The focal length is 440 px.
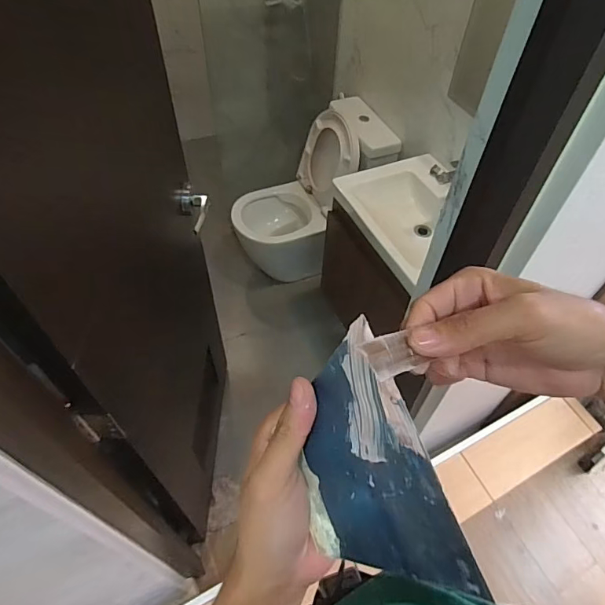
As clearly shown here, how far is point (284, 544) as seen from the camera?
0.27 metres

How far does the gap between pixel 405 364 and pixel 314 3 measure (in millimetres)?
2351

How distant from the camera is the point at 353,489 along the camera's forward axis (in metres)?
0.26

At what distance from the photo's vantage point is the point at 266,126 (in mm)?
2636

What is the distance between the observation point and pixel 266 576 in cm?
27.3

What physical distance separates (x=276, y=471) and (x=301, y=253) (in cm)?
185.0

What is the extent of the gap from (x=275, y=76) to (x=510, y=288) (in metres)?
2.53

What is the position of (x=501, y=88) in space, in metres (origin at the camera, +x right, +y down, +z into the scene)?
(0.286, -0.307, 0.600)

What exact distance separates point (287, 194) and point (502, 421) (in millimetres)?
1345

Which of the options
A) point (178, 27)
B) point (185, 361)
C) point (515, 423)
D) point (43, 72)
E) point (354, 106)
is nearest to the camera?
point (43, 72)

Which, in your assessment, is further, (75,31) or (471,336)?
(75,31)

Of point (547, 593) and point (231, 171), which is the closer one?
point (547, 593)

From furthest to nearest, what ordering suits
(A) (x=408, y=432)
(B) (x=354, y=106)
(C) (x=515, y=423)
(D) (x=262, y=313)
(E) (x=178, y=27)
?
(E) (x=178, y=27) → (D) (x=262, y=313) → (B) (x=354, y=106) → (C) (x=515, y=423) → (A) (x=408, y=432)

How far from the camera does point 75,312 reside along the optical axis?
24.75 inches

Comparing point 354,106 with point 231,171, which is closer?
point 354,106

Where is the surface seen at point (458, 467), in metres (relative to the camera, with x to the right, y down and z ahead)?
(0.495, 0.518, 1.394)

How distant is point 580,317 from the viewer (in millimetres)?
237

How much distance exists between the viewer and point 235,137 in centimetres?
208.6

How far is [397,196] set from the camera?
5.089ft

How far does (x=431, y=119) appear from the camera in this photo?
5.115 ft

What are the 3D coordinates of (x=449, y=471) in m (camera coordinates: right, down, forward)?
(0.464, 0.526, 1.392)

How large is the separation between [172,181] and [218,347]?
0.82 m

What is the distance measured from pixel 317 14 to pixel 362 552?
7.913 ft
